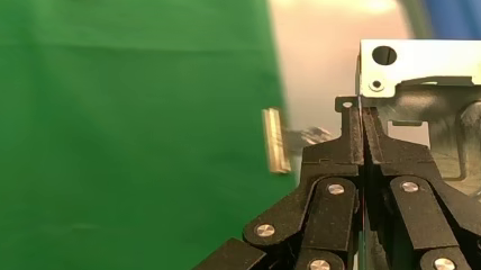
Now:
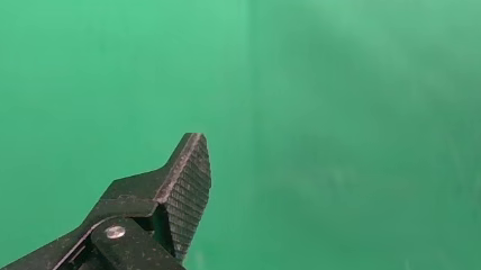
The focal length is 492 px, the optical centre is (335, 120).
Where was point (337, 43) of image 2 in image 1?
[94, 135]
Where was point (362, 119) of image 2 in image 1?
[104, 187]
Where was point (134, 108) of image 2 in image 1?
out of view
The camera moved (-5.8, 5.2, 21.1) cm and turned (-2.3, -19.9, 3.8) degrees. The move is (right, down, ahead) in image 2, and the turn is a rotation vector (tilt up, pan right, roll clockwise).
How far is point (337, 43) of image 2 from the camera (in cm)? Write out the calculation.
Match in image 1: (94, 135)
Lens distortion: small
Without the rotation = (94, 135) rotated by (2.3, 19.9, -3.8) degrees = (282, 124)
Parallax in y = 124 - 43 = 81 px
Pixels from centre = 124 - 120 = 4 px
Depth = (focal length * move down - pixels from centre * move ahead) / parallax = (492 * 5.2 - 4 * 21.1) / 81 = (2558.4 - 84.4) / 81 = 2474 / 81 = 30.5 cm
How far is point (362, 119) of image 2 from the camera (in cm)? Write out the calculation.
Match in image 1: (104, 187)
Lens distortion: small
Without the rotation = (104, 187) rotated by (2.3, 19.9, -3.8) degrees = (294, 170)
Parallax in x = 294 - 362 = -68 px
Pixels from centre = 294 - 335 = -41 px
Depth = (focal length * move right - pixels from centre * move ahead) / parallax = (492 * (-5.8) - (-41) * 21.1) / (-68) = (-2853.6 - (-865.1)) / (-68) = -1988.5 / (-68) = 29.2 cm
